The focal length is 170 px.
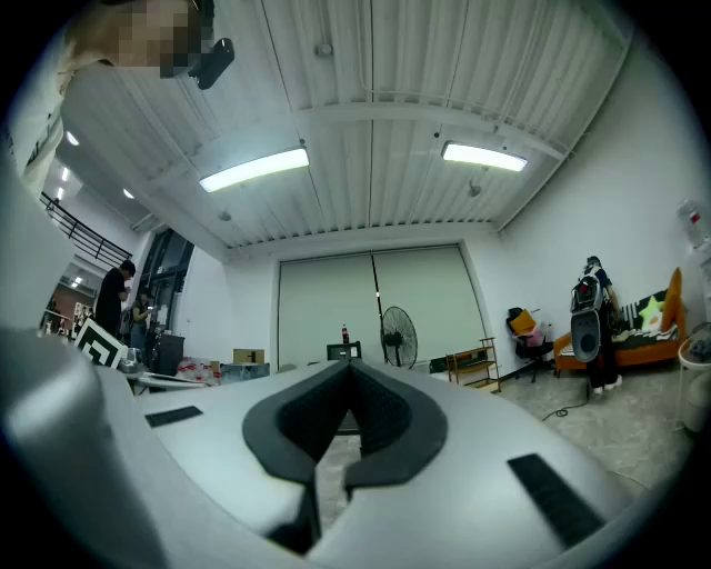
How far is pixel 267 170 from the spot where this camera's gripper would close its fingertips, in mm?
1773

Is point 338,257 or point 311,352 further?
point 338,257

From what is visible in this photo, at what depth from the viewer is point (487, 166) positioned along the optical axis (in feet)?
5.276

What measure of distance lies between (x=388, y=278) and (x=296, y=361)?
2047 mm

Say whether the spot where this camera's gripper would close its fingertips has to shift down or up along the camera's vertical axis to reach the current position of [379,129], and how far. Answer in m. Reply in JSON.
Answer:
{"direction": "up", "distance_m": 1.548}

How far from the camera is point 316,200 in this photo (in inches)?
85.66

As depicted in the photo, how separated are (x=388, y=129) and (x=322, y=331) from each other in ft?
9.098

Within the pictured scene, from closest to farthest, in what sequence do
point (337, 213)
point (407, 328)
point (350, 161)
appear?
point (350, 161) < point (407, 328) < point (337, 213)

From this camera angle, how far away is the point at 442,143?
142.2 centimetres

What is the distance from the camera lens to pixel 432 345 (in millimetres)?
2388

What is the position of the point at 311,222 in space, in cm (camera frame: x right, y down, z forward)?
(-67.6, -94.6, 260.5)

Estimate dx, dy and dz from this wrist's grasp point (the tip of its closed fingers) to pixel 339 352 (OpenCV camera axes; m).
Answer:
(-0.148, 0.753, 1.685)

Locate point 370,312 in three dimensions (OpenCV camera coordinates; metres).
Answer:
(0.276, 0.511, 2.650)

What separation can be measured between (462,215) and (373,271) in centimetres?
193.8

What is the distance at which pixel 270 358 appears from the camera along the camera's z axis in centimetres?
229.7

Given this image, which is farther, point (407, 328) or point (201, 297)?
point (201, 297)

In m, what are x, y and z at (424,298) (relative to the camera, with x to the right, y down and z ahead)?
(1.187, 0.289, 2.648)

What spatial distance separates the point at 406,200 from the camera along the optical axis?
2.286 meters

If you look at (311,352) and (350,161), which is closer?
(350,161)

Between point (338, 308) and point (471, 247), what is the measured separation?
2.651m

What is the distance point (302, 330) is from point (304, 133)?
8.634 ft

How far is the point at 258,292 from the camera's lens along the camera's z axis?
2671 millimetres

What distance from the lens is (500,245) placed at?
2657 mm

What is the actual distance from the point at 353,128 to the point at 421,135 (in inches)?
28.05

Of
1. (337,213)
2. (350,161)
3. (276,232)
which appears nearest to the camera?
(350,161)

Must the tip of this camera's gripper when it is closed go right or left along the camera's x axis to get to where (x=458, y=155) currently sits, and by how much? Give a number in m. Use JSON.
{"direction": "right", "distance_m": 0.988}

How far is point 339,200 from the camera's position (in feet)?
7.279
